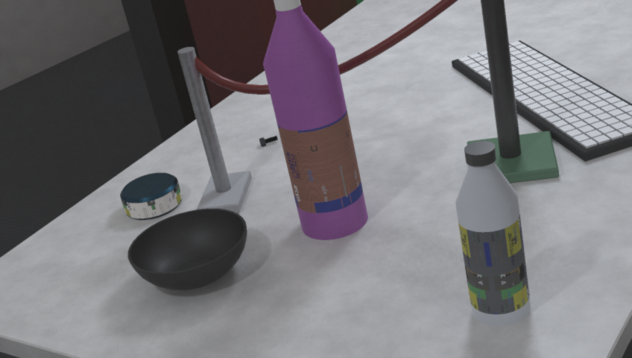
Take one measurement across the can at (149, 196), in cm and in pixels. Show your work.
Real span ≈ 8.3 cm
Edge pixels: (123, 205), (179, 187)
Span in the image = √((179 − 123)² + (205 − 187)²) = 59 px
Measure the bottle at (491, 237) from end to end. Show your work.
Real span ≈ 19.8 cm
Edge pixels: (479, 141), (502, 325)
Span in the image = √((502 − 479)² + (325 − 141)²) = 185 px
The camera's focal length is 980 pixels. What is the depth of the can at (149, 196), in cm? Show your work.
Depth = focal length × real span ÷ span in the image = 980 × 8.3 ÷ 59 = 137.9 cm
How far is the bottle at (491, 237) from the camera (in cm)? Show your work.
Depth = focal length × real span ÷ span in the image = 980 × 19.8 ÷ 185 = 104.9 cm
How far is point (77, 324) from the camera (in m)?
1.179
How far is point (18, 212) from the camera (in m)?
3.327
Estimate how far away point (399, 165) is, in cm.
138.1
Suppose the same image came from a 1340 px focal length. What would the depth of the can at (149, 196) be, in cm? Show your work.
Depth = focal length × real span ÷ span in the image = 1340 × 8.3 ÷ 59 = 188.5 cm
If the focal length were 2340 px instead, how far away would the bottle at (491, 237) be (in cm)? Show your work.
Depth = focal length × real span ÷ span in the image = 2340 × 19.8 ÷ 185 = 250.4 cm
